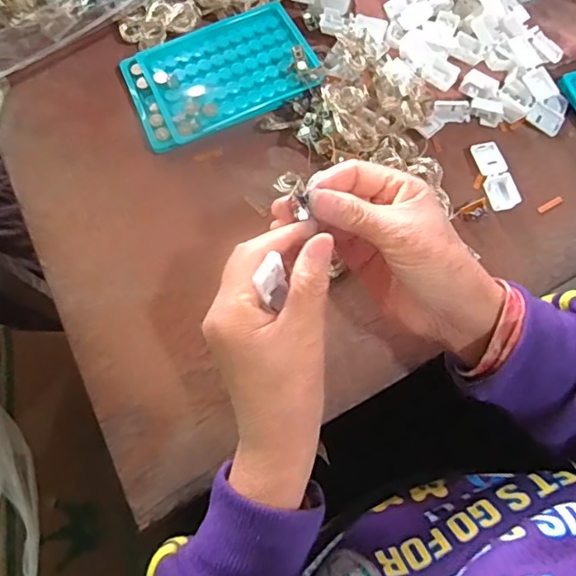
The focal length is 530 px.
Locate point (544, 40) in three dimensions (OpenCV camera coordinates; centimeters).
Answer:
(21.7, -21.1, 43.3)

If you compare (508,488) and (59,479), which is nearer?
(508,488)

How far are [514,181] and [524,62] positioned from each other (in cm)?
10.2

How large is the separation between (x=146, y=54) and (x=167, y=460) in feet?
1.01

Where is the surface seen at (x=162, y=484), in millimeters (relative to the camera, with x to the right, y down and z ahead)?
(-77, 118, 348)

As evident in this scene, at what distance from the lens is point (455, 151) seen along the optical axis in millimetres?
422

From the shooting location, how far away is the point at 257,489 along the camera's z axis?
11.36 inches

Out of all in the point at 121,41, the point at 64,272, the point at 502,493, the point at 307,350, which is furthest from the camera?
the point at 121,41

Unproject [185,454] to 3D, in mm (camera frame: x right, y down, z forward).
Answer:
(-65, 101, 353)

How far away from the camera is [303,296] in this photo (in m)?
0.28

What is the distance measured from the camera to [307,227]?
301mm

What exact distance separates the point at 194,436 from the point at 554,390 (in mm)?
217

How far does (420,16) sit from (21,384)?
1.799 ft

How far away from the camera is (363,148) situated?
392 mm

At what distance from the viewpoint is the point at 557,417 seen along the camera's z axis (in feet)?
1.09

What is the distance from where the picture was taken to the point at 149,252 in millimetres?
392

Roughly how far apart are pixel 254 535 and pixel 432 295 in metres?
0.15

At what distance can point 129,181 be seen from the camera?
406 mm

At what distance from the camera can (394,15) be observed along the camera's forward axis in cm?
42.4

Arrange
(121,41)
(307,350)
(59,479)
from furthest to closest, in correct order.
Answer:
1. (59,479)
2. (121,41)
3. (307,350)

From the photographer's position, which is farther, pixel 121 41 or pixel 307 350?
pixel 121 41

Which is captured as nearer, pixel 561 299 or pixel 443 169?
pixel 561 299

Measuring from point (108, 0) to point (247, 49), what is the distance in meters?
0.14
